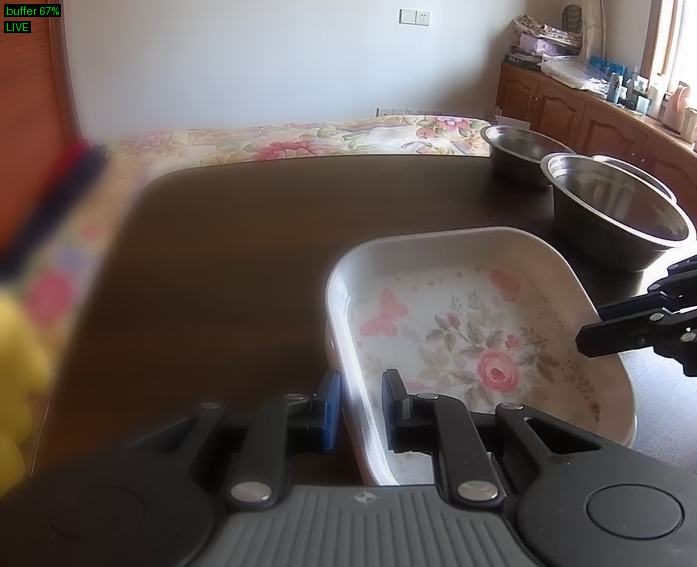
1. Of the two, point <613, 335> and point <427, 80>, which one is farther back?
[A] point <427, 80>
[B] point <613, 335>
A
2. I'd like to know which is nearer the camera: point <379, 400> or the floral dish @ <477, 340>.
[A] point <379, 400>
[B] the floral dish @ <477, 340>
A
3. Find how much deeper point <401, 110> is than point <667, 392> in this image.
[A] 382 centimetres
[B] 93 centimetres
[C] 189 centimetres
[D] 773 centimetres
C
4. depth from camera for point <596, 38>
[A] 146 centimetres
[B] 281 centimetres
A
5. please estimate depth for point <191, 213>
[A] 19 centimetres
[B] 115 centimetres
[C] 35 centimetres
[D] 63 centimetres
C
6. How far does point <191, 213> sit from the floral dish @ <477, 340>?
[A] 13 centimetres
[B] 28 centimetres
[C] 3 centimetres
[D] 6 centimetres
B
